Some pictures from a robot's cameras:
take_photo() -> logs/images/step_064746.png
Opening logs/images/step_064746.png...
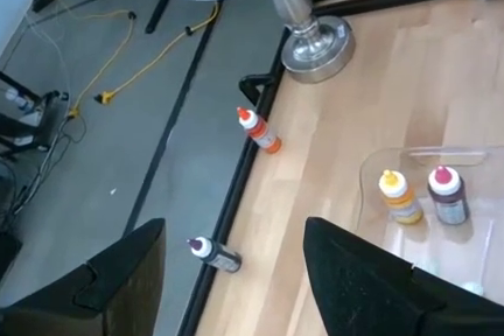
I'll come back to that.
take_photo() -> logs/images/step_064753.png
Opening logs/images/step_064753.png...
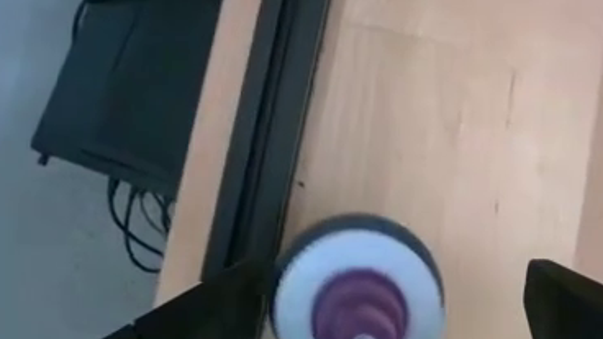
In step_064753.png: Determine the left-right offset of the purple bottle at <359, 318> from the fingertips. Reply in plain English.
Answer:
Taken left-right from the claw, the purple bottle at <359, 318> is located 0.9 cm to the left.
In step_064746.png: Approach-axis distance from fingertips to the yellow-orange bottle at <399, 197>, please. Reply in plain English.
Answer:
Depth-wise, along the approach, the yellow-orange bottle at <399, 197> lies in front of the fingers by 29.7 cm.
